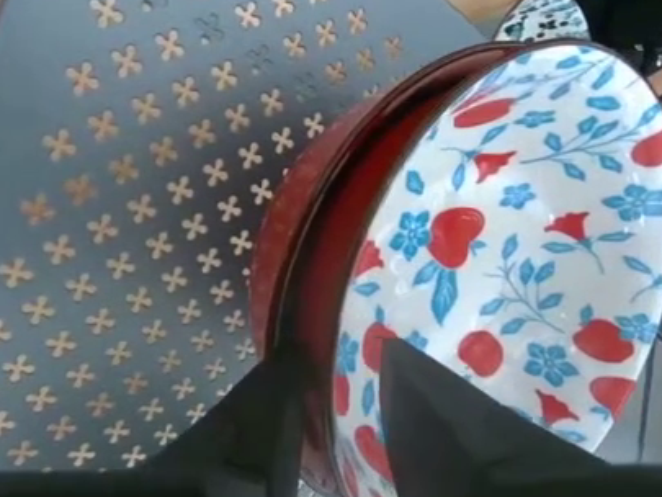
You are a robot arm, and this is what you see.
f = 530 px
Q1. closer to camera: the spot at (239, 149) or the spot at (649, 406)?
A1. the spot at (239, 149)

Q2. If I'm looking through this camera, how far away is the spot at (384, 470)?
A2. 12.7cm

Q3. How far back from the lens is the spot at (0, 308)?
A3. 12.2cm

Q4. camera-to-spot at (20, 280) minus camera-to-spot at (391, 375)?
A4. 2.8cm

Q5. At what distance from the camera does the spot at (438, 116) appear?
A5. 10.4cm

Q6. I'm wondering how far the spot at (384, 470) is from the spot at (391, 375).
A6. 4.5cm

